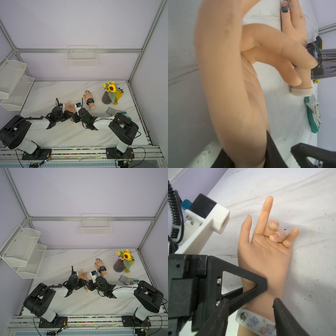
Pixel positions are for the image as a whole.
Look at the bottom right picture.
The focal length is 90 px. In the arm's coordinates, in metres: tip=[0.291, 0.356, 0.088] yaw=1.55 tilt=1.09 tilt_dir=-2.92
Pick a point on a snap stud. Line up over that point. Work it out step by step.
Snap stud: at (243, 315)
Where the gripper would land: (262, 307)
Gap right in the image ≈ -0.022 m
Gap up in the image ≈ -0.009 m
Image right, in the arm's axes = (cos(yaw), sin(yaw)) = (cos(1.55), sin(1.55)) = (0.021, 1.000)
Image up, in the arm's axes = (-sin(yaw), cos(yaw)) = (-1.000, 0.021)
Move = gap right × image right + gap up × image up = -0.022 × (0.021, 1.000) + (-0.009) × (-1.000, 0.021) = (0.009, -0.022) m
New position = tip + move = (0.291, 0.356) + (0.009, -0.022) = (0.300, 0.334) m
Distance to move = √(0.009² + (-0.022)²) = 0.024 m
Lined up before moving (within 0.02 m)? 0.024 ≥ 0.02, so no
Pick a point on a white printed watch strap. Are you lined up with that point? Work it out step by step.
White printed watch strap: at (255, 322)
Where the gripper would land: (262, 307)
Gap right in the image ≈ -0.008 m
Gap up in the image ≈ -0.015 m
Image right, in the arm's axes = (cos(yaw), sin(yaw)) = (cos(1.55), sin(1.55)) = (0.021, 1.000)
Image up, in the arm's axes = (-sin(yaw), cos(yaw)) = (-1.000, 0.021)
Move = gap right × image right + gap up × image up = -0.008 × (0.021, 1.000) + (-0.015) × (-1.000, 0.021) = (0.015, -0.008) m
New position = tip + move = (0.291, 0.356) + (0.015, -0.008) = (0.306, 0.348) m
Distance to move = √(0.015² + (-0.008)²) = 0.017 m
Lined up (within 0.02 m)? 0.017 < 0.02, so yes
